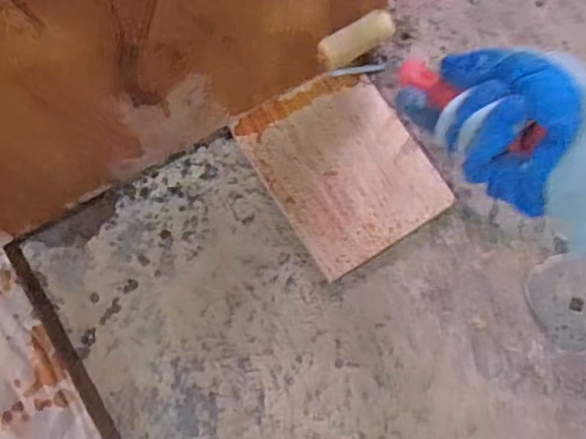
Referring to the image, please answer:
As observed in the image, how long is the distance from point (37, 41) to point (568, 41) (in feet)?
1.410

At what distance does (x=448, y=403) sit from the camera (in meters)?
0.452

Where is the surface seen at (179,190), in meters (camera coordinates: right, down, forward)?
(-0.093, -0.023, 0.503)

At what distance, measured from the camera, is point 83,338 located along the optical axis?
0.467 m

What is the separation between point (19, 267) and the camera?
0.480 m

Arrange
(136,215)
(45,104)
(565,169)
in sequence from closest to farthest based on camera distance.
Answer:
(565,169) < (45,104) < (136,215)

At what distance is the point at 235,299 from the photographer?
0.473 meters

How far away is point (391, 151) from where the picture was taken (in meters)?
0.496

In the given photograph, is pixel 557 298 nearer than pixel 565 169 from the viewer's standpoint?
No

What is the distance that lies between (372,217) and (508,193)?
17.0 centimetres

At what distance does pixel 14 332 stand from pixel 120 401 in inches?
3.67

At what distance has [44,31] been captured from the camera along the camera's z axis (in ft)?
0.992

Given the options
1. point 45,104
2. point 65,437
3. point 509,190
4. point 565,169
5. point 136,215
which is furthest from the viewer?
point 136,215

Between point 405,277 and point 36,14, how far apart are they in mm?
316

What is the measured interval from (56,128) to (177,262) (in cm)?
14.2

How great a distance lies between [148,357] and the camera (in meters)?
0.461

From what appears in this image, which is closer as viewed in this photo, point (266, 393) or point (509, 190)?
point (509, 190)

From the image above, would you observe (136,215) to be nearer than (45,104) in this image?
No

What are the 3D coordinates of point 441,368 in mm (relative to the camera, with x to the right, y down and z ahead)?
(113, 114, 461)

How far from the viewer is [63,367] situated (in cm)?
45.2

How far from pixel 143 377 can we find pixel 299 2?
0.291 meters

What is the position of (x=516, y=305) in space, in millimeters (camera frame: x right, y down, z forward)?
(176, 68, 475)

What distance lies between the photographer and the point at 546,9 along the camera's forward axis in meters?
0.531
